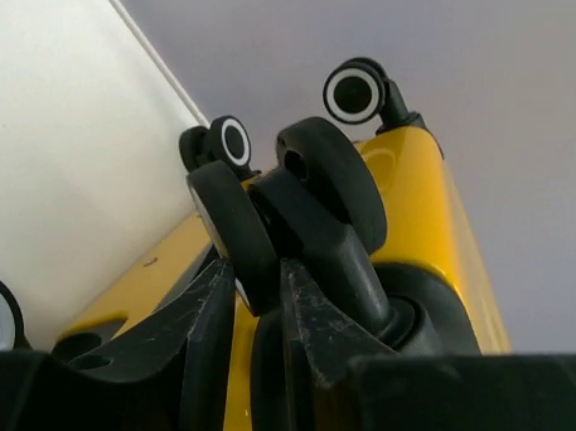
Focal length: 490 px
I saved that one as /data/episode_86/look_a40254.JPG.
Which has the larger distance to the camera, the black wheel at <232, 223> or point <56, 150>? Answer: point <56, 150>
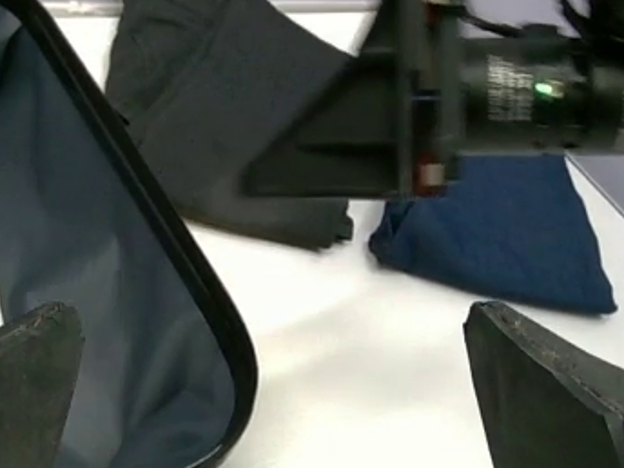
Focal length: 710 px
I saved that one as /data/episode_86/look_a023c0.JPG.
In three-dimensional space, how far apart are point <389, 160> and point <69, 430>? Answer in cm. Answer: 26.5
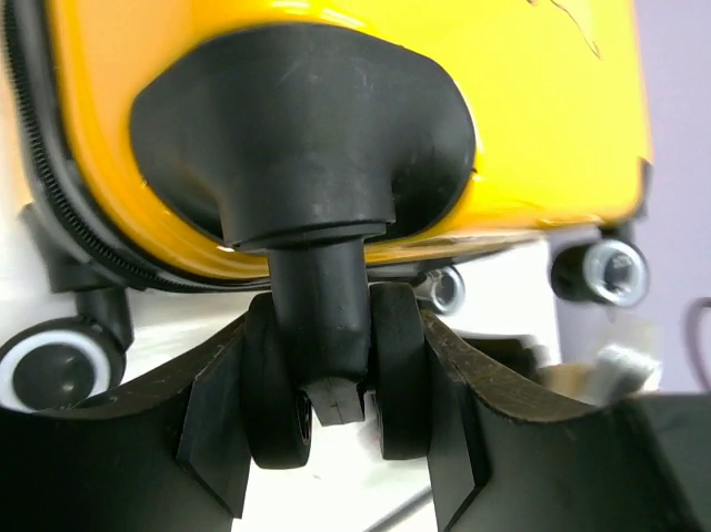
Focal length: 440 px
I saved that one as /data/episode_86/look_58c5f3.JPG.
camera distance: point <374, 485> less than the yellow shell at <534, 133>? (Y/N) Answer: N
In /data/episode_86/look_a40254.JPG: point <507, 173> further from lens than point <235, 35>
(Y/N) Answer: Y
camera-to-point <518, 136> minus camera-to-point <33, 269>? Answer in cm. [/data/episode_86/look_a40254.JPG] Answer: 30.5
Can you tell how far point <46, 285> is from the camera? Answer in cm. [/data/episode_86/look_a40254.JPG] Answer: 28.1
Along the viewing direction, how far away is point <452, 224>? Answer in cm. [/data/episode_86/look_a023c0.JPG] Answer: 65.5
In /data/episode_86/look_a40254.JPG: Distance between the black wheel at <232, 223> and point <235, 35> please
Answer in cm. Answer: 39.9
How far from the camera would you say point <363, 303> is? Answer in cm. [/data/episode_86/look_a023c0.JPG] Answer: 59.7
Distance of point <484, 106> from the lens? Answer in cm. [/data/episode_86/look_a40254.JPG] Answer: 55.1
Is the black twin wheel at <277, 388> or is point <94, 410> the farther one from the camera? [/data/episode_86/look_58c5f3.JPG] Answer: black twin wheel at <277, 388>
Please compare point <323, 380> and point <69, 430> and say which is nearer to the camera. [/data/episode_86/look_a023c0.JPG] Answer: point <69, 430>
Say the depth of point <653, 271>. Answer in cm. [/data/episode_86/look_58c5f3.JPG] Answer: 67.8
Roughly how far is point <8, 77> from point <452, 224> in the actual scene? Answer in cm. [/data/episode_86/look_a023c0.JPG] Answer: 39.6
